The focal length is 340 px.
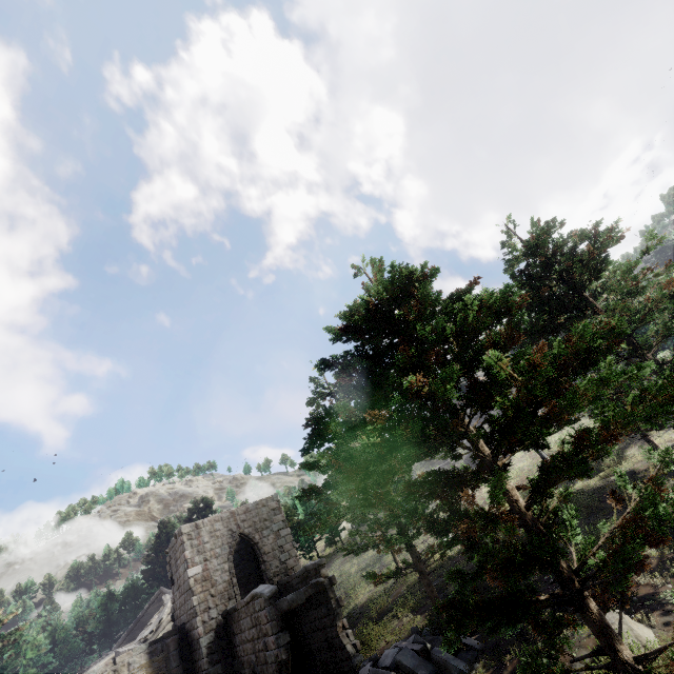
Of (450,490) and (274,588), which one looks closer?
(450,490)

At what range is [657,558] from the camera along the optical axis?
32.0 feet

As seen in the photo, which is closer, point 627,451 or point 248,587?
point 627,451

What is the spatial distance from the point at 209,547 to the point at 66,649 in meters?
46.6

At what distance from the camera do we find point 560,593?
15.9 feet

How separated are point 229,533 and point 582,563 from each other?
749 inches

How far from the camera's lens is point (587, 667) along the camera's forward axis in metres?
4.77

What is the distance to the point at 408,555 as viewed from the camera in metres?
24.0

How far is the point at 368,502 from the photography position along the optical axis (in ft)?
19.6

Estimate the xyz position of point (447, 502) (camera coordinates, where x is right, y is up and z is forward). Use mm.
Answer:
(2407, -3628, 7371)

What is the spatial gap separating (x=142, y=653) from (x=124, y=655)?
771 mm

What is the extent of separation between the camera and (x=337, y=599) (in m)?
15.2

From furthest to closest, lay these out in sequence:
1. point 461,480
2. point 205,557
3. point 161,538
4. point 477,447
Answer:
point 161,538
point 205,557
point 461,480
point 477,447

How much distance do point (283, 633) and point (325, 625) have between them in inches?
153

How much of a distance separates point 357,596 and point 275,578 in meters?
8.43

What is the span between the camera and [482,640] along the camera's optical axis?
34.6 ft

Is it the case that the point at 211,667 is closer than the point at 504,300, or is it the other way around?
the point at 504,300

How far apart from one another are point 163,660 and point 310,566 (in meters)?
8.69

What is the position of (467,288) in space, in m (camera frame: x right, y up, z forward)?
(2.63, 0.99, 6.82)

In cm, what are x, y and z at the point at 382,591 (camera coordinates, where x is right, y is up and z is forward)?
(291, -1616, 2141)

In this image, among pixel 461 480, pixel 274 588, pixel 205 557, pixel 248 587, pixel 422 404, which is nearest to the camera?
pixel 422 404

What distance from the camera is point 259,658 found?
13.6 metres

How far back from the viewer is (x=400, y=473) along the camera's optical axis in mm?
13602
